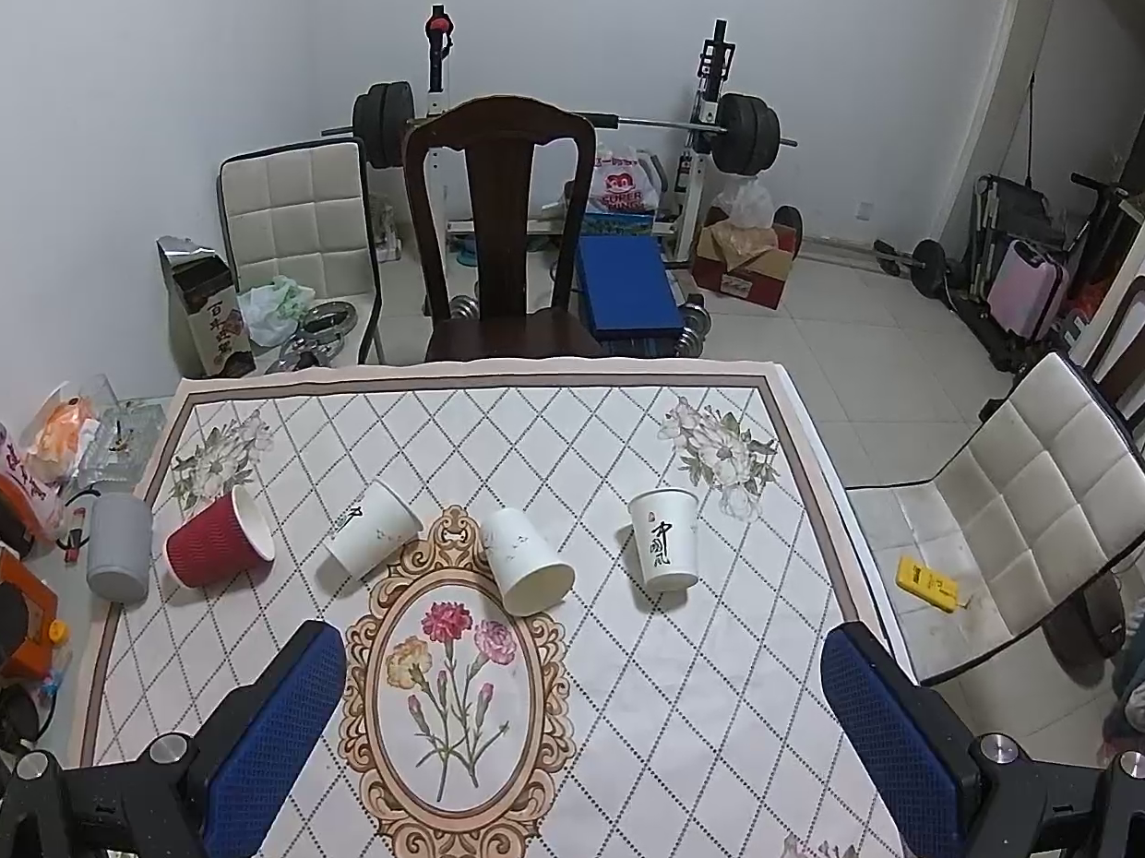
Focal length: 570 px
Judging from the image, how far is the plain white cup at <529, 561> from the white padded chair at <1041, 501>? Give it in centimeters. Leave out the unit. 94.7
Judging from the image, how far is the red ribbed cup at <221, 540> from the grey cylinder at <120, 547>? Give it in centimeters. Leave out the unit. 14.2
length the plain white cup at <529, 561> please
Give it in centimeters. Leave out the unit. 10.6
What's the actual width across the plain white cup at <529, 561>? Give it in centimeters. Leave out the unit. 6.0
